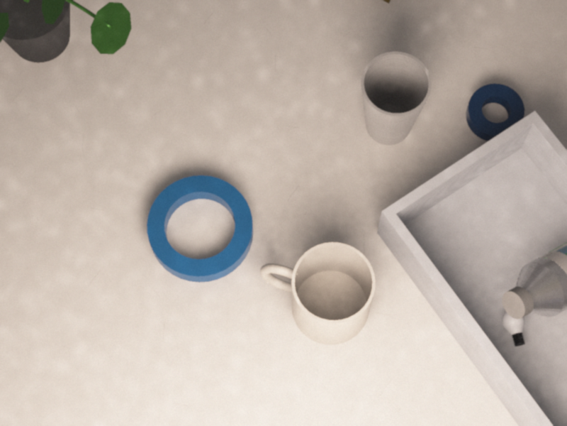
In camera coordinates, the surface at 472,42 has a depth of 1.44 metres.
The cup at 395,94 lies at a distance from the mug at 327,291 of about 0.23 metres.
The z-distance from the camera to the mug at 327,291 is 1.34 metres.
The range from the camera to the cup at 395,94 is 1.39 metres.
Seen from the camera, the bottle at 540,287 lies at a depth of 1.25 metres.
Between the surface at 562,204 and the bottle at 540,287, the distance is 0.16 metres.
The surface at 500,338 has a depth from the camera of 1.33 metres.
